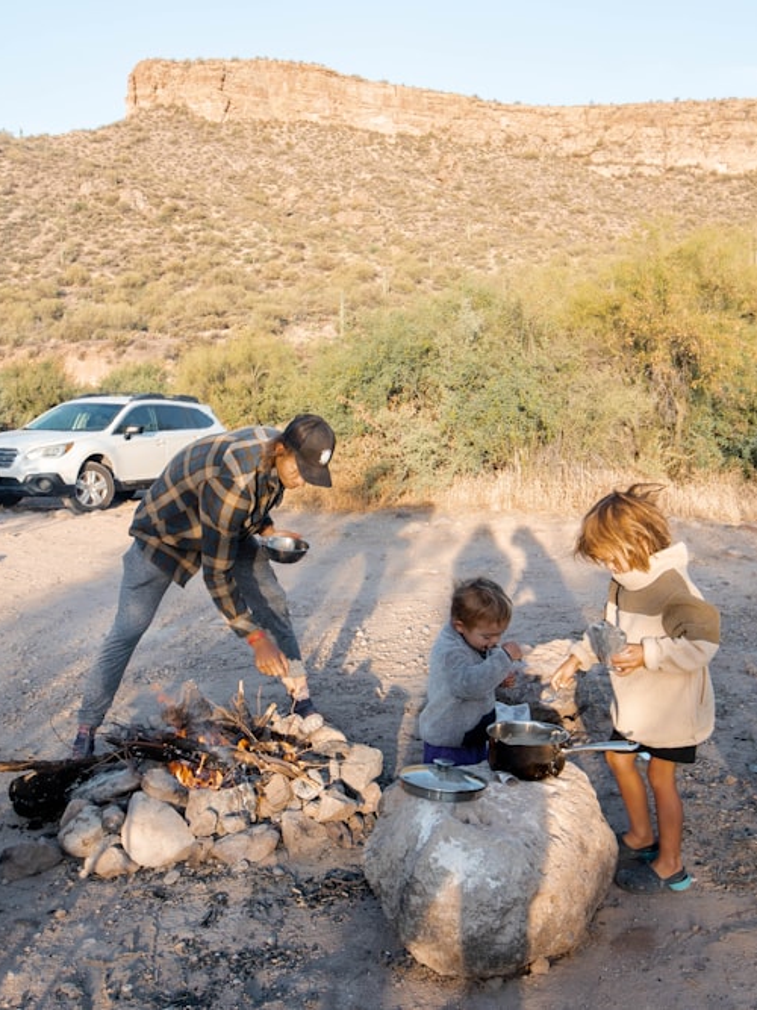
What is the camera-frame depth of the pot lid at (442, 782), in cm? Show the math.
Edges: (398, 776), (487, 787)
Real size across the view ≈ 29.1 cm
Size in the image = √((487 − 398)² + (787 − 776)²) = 90 px
Focal length ≈ 1020 px
Depth = focal length × real size ÷ size in the image = 1020 × 29.1 ÷ 90 = 329.8 cm
